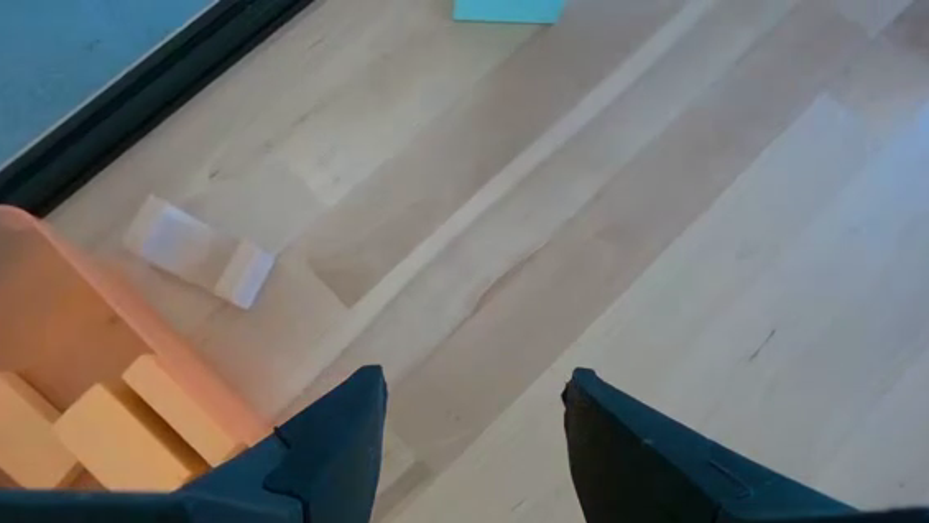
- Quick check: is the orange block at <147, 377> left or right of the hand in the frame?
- left
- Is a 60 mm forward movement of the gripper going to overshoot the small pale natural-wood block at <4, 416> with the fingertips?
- nope
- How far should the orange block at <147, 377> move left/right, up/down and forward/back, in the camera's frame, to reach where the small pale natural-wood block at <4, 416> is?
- left: 73 mm, down: 20 mm, forward: 10 mm
